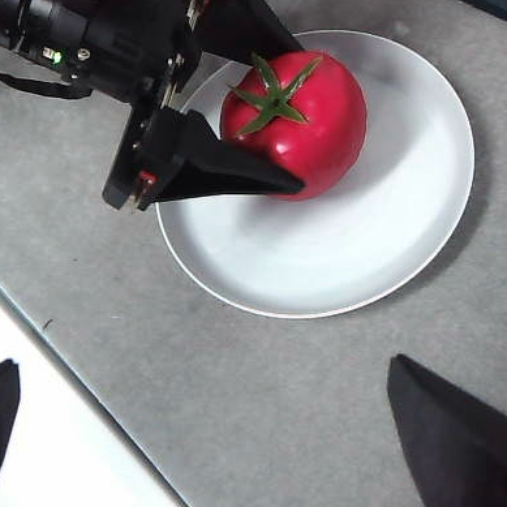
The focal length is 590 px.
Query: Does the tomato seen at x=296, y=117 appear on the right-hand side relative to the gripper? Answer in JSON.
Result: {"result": true}
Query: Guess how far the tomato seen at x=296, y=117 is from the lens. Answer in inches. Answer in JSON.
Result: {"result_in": 11.6}
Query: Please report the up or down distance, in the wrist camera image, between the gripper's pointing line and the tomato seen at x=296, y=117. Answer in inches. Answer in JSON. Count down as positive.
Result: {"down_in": -0.8}
